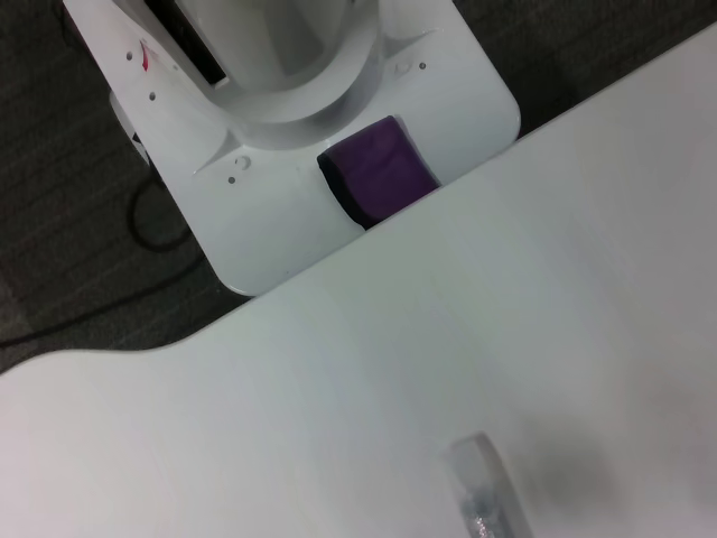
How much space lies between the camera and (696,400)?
0.243 meters

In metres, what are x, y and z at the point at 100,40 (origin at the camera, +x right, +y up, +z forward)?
(-0.327, 0.283, 0.843)

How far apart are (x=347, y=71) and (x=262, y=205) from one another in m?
0.191

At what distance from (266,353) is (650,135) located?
16.5 cm

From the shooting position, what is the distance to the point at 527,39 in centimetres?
103.8

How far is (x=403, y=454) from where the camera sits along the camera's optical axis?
0.816 ft

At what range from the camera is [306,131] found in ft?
2.463

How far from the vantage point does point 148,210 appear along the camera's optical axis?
43.63 inches

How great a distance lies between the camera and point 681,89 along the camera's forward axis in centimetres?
25.5

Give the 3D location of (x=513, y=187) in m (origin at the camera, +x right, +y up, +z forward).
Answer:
(0.056, 0.031, 0.256)

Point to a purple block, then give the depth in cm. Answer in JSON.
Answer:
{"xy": [378, 168], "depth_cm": 76.6}

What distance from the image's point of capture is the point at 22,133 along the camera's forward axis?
44.78 inches

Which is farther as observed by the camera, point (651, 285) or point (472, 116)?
point (472, 116)

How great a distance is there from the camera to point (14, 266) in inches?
43.81

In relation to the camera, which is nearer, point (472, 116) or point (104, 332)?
point (472, 116)

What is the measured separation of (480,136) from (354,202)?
0.163 m

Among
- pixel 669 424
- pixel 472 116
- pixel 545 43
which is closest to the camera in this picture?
pixel 669 424

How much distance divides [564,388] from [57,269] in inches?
40.69
